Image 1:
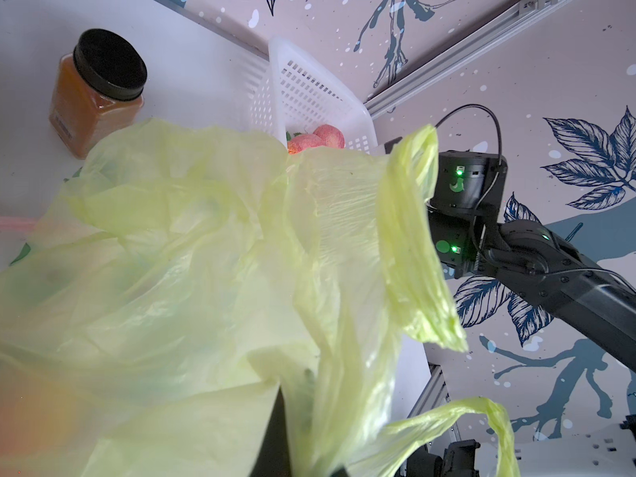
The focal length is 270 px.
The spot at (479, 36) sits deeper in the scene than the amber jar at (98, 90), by 48.6 centimetres.
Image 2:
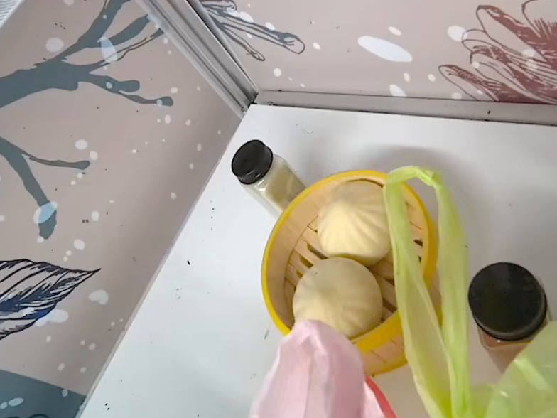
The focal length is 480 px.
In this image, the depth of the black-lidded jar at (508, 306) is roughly 29.0 centimetres.
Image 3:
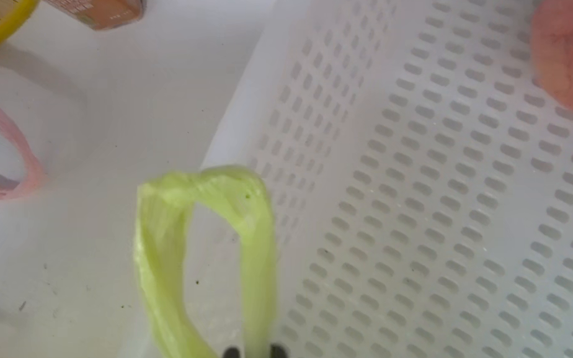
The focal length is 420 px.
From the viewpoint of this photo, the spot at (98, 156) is 28.9 centimetres away.
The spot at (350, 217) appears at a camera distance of 25.3 centimetres.
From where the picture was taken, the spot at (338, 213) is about 25.4 centimetres away.
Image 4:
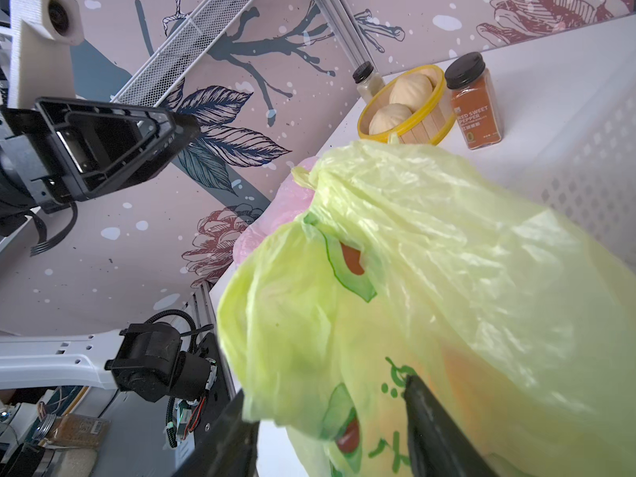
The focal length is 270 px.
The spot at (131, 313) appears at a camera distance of 70.3 centimetres.
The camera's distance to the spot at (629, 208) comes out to 20.8 centimetres.
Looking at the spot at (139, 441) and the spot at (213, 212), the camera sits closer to the spot at (139, 441).
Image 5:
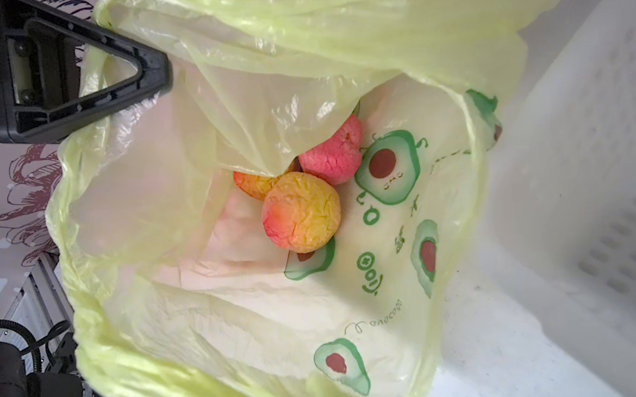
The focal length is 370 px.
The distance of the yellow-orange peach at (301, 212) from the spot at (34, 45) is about 20.2 centimetres.
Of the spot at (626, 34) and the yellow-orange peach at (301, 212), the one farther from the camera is the yellow-orange peach at (301, 212).
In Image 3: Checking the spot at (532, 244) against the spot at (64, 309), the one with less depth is the spot at (532, 244).
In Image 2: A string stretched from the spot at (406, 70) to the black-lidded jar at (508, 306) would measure 33.0 centimetres.
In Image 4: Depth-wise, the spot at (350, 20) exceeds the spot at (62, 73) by 49.3 centimetres.
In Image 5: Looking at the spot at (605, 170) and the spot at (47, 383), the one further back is the spot at (47, 383).
